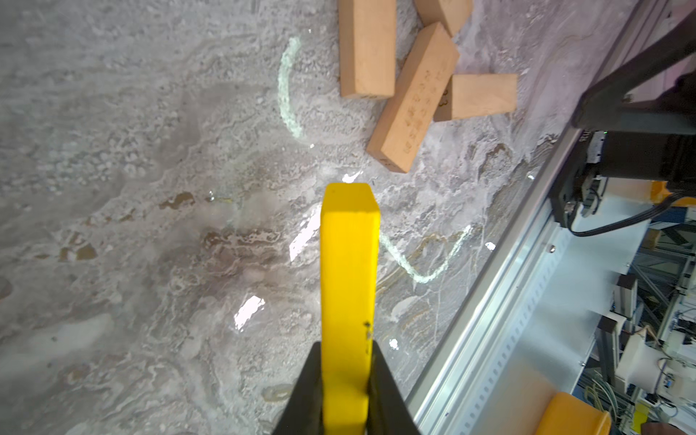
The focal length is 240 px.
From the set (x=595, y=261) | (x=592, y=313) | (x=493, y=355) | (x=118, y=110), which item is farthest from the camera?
(x=592, y=313)

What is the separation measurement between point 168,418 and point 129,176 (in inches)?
4.07

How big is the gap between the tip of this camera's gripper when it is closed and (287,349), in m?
0.059

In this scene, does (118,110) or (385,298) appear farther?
(385,298)

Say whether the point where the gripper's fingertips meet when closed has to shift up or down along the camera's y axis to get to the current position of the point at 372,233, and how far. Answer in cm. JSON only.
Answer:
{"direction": "up", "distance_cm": 4.6}

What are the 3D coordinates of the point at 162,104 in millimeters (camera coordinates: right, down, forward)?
(-68, -38, 90)

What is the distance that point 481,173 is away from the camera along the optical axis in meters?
0.205

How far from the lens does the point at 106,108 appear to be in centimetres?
8.3

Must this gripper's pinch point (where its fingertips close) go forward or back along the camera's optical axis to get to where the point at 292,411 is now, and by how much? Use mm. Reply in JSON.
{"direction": "back", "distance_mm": 33}

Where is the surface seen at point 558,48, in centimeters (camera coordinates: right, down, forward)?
(20.2, -14.7, 23.1)

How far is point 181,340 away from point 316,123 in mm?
113

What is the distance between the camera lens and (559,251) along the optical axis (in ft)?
1.093

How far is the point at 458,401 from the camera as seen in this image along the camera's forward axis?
0.264 metres

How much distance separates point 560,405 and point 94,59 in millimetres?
713

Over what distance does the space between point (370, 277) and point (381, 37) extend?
0.353 feet

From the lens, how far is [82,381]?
0.305 feet

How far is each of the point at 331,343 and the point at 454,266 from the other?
6.87 inches

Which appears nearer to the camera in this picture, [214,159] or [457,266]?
[214,159]

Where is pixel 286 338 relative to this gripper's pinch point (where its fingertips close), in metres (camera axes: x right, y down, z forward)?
(-0.033, 0.015, 0.042)

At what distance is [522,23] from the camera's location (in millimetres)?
194

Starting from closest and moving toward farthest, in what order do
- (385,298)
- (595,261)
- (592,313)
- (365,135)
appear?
1. (365,135)
2. (385,298)
3. (595,261)
4. (592,313)

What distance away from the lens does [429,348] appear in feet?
0.709

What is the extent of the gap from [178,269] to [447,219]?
17.7 cm

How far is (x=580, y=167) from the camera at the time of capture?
0.960ft

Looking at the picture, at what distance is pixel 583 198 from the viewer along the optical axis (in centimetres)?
29.8

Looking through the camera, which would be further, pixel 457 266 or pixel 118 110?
pixel 457 266

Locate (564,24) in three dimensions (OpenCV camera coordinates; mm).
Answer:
(205, -166, 228)
